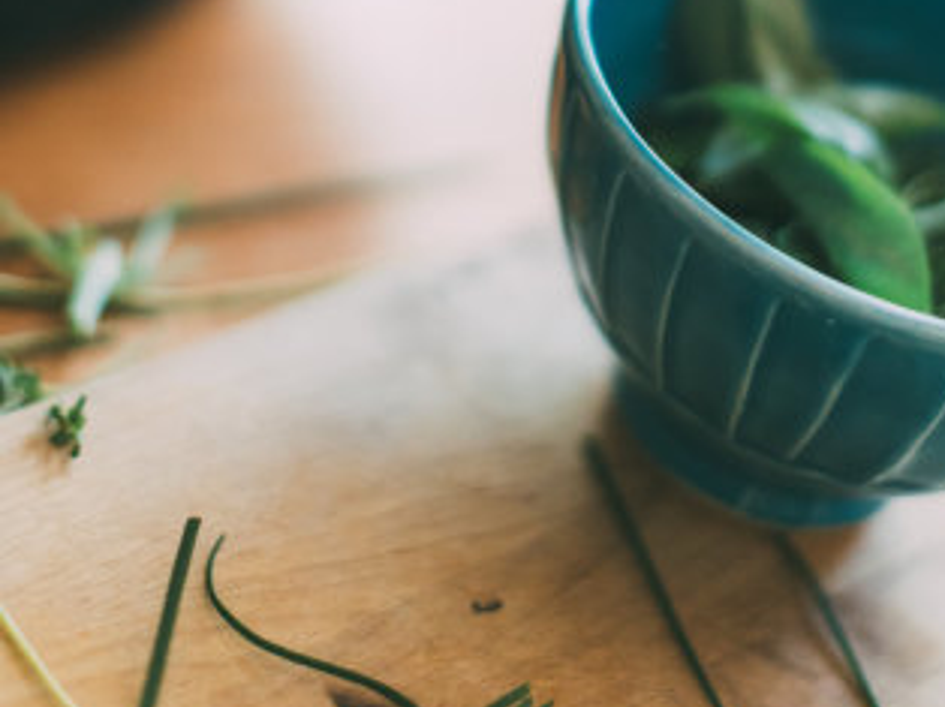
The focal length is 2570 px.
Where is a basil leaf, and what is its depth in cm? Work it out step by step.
Location: (832, 197)
Opposite edges: (726, 85), (931, 305)
Apparent span = sqrt((931 - 726)**2 + (305 - 85)**2) = 301 px
Actual span ~ 5.6 cm
Distance = focal length * actual span / apparent span = 2570 * 5.6 / 301 = 47.8 cm
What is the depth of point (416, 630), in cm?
47.4
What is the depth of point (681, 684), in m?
0.48
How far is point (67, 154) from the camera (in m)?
0.60
